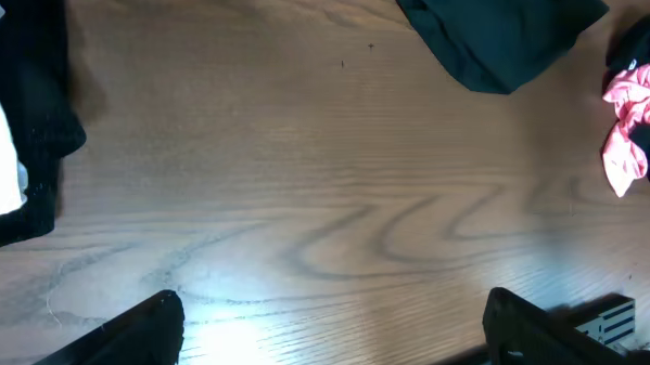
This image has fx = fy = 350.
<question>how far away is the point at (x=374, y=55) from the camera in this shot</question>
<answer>Maybe 14.1 in.</answer>
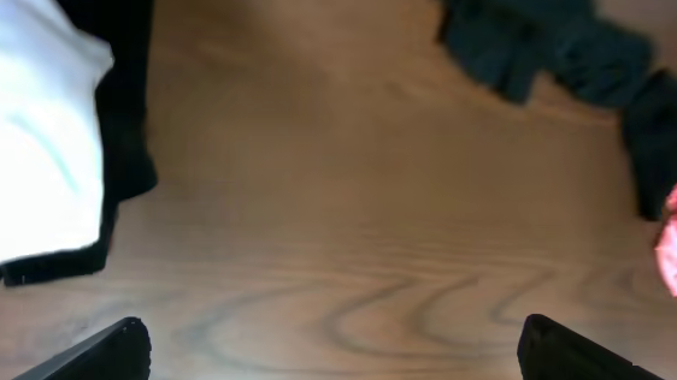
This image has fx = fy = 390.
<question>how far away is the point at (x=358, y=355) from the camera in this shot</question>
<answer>Maybe 14.0 in.</answer>
